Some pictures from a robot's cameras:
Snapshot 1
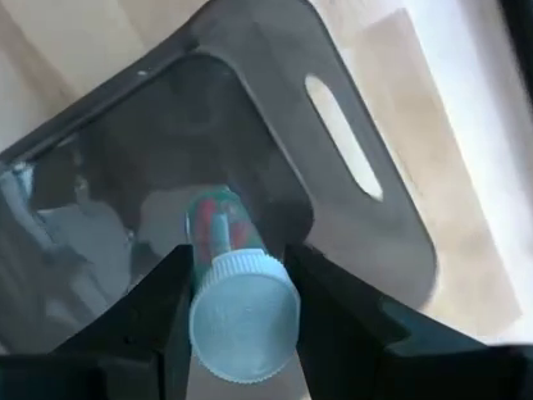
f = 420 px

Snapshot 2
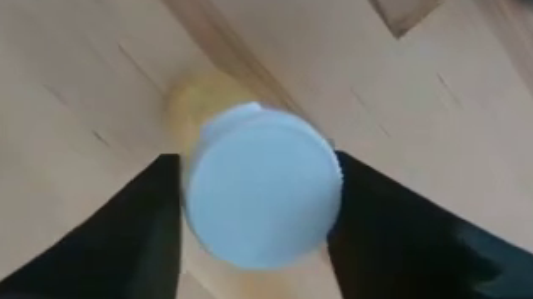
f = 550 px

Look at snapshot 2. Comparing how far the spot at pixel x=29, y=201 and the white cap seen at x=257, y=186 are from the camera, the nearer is the white cap seen at x=257, y=186.
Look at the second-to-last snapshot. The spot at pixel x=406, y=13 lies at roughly 0.232 m from the camera.
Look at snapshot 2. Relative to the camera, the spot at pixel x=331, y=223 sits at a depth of 0.091 m.
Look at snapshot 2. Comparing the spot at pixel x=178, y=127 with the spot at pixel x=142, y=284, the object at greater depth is the spot at pixel x=178, y=127.
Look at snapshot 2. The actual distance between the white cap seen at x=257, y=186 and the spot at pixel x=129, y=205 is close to 0.020 m.
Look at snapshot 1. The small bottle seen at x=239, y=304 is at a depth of 0.086 m.
